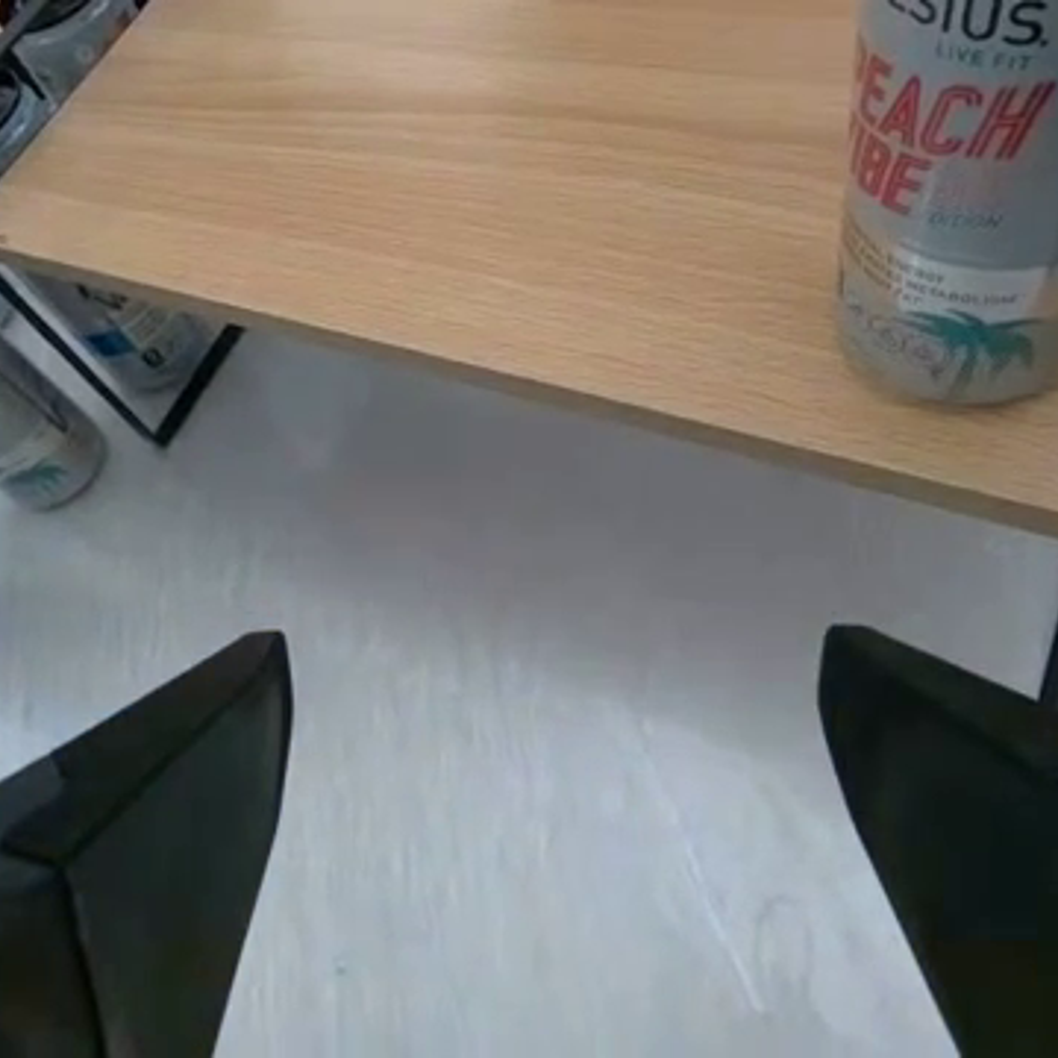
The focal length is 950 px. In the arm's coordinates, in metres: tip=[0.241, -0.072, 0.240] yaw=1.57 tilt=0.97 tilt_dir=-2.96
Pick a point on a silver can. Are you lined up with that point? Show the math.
Silver can: pixel (1018, 177)
Where the gripper would land, going straight down: (695, 989)
Gap right in the picture ≈ 0.081 m
Gap up in the picture ≈ 0.094 m
Picture right, in the arm's axes = (cos(yaw), sin(yaw)) = (cos(1.57), sin(1.57)) = (0.001, 1.000)
Picture up, in the arm's axes = (-sin(yaw), cos(yaw)) = (-1.000, 0.001)
Move = gap right * picture right + gap up * picture up = 0.081 * (0.001, 1.000) + 0.094 * (-1.000, 0.001) = (-0.094, 0.081) m
Goal = tip + move = (0.241, -0.072) + (-0.094, 0.081) = (0.147, 0.009) m
Distance to move = sqrt((-0.094)^2 + 0.081^2) = 0.124 m
Lined up (within 0.02 m)? 0.124 >= 0.02, so no
